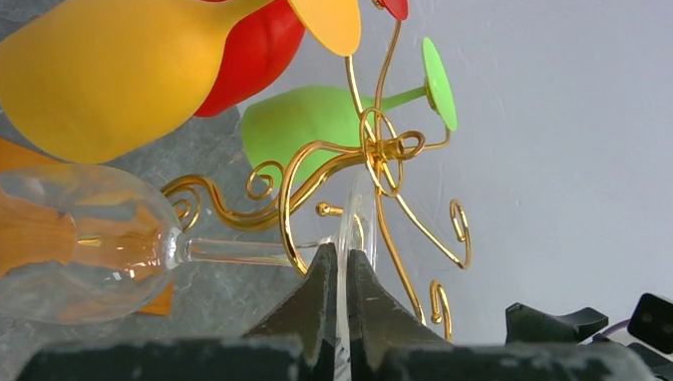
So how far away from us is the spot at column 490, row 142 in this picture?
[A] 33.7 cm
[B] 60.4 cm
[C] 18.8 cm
B
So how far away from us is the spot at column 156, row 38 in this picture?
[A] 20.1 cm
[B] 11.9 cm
A
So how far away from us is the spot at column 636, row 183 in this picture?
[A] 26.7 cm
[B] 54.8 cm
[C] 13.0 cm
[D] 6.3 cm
B
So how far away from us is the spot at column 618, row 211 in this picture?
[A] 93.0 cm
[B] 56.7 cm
B
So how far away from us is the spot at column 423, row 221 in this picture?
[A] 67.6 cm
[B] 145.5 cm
A
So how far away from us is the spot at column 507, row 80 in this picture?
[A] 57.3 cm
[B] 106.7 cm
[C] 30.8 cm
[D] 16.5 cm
A
